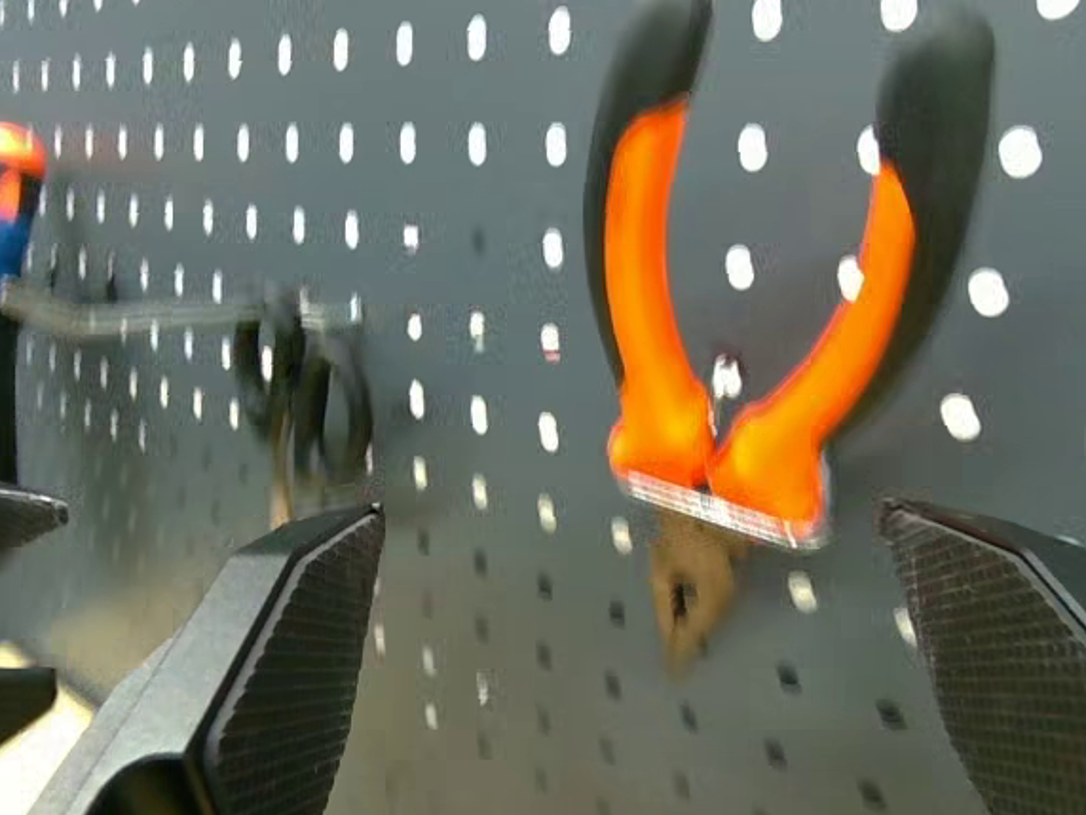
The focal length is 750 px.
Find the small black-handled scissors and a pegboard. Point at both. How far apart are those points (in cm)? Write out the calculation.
Small black-handled scissors: at (283, 403), depth ≈ 22.7 cm
Pegboard: at (374, 152), depth ≈ 20.0 cm
Gap in the image plane ≈ 7.4 cm
Depth gap = 22.7 − 20.0 = 2.7 cm
Straight-line distance = √(gap in the image plane² + depth gap²) = √(7.4² + 2.7²) = 7.9 cm
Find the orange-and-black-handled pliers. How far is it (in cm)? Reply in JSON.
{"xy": [764, 475], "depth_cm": 14.1}
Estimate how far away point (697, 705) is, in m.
0.190
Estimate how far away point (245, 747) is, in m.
0.063
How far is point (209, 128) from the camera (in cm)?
23.7
